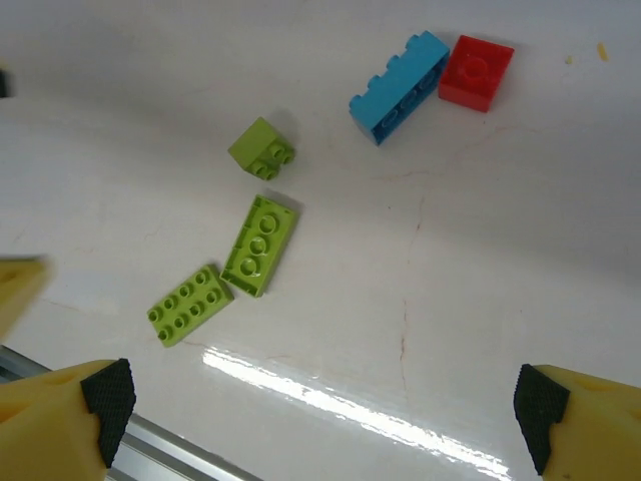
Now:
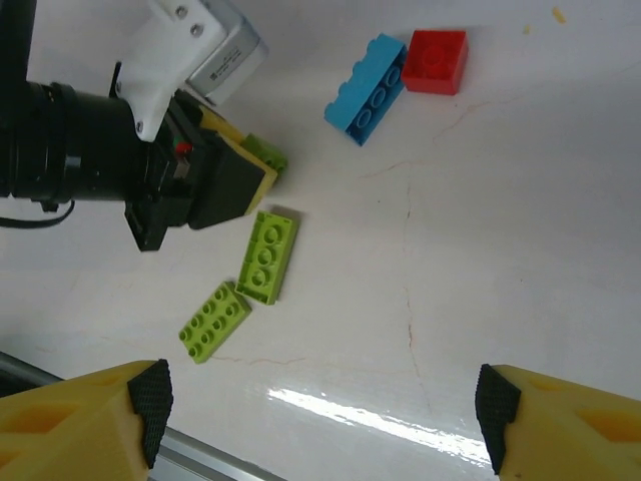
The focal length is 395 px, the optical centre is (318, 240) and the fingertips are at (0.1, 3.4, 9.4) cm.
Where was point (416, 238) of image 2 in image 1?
[422, 252]
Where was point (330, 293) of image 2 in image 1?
[323, 293]
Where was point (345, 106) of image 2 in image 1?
[374, 102]
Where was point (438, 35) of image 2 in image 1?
[485, 47]
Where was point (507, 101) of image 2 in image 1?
[537, 129]
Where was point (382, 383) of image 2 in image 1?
[367, 391]
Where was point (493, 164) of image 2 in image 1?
[513, 191]
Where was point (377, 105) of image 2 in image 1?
[404, 107]
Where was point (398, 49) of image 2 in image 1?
[442, 52]
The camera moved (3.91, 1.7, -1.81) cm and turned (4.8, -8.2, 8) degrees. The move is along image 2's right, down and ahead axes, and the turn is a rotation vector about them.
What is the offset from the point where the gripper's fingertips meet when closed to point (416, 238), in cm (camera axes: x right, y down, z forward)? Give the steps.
Same point in image 1: (422, 252)
Lens distortion: small
With the camera's turn undone = (422, 252) rotated by (-4.8, 8.2, -8) degrees = (489, 267)
Parallax in x = 489 - 416 = 73 px
Pixels from centre = 489 - 318 = 171 px
Depth = (focal length × move right - pixels from centre × move ahead) / parallax = (395 × 3.91 - 171 × (-1.81)) / 73 = (1544.45 - (-309.51)) / 73 = 1853.96 / 73 = 25.4 cm
Right of the camera = (x - centre x) × depth / focal length = (416 - 318) × 25.4 / 395 = 6.3 cm
Down from the camera = (y - centre y) × depth / focal length = (238 - 240) × 25.4 / 395 = -0.1 cm
From the fingertips = (right, down, depth) - fingertips = (6.3, -0.1, 25.4) - (0.1, 3.4, 9.4) = (6.2, -3.5, 16.0) cm
Between the fingers? no
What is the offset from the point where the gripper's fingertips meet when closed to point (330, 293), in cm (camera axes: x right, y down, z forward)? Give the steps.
Same point in image 1: (323, 293)
Lens distortion: small
With the camera's turn undone = (323, 293) rotated by (-4.8, 8.2, -8) degrees = (390, 323)
Parallax in x = 390 - 330 = 60 px
Pixels from centre = 390 - 318 = 72 px
Depth = (focal length × move right - pixels from centre × move ahead) / parallax = (395 × 3.91 - 72 × (-1.81)) / 60 = (1544.45 - (-130.32)) / 60 = 1674.77 / 60 = 27.9 cm
Right of the camera = (x - centre x) × depth / focal length = (330 - 318) × 27.9 / 395 = 0.8 cm
Down from the camera = (y - centre y) × depth / focal length = (293 - 240) × 27.9 / 395 = 3.7 cm
From the fingertips = (right, down, depth) - fingertips = (0.8, 3.7, 27.9) - (0.1, 3.4, 9.4) = (0.7, 0.3, 18.5) cm
Between the fingers? no
